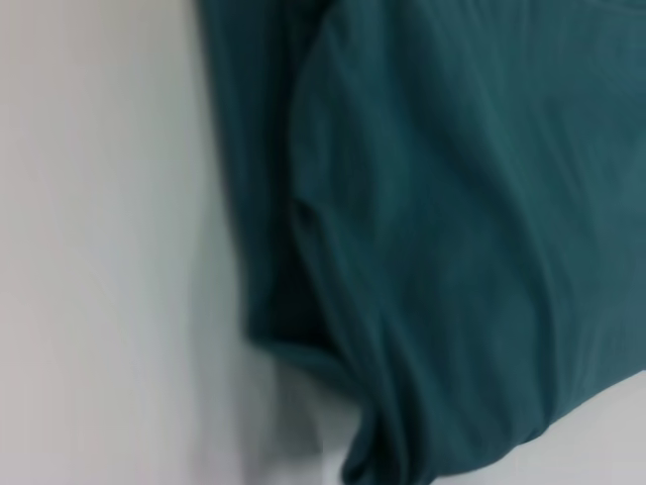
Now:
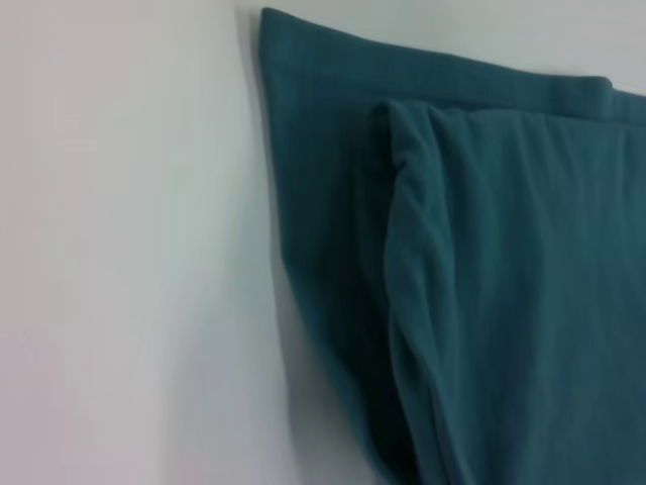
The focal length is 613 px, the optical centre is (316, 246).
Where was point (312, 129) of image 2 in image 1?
out of view
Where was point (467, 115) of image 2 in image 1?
out of view
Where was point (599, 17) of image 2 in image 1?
out of view
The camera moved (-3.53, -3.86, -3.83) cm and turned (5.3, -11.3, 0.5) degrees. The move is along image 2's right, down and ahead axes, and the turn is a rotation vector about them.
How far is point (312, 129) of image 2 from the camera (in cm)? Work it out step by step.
Same point in image 1: out of view, so can't triangulate
Estimated depth: about 23.0 cm
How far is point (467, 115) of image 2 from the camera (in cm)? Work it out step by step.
Same point in image 1: out of view, so can't triangulate
Estimated depth: about 26.5 cm
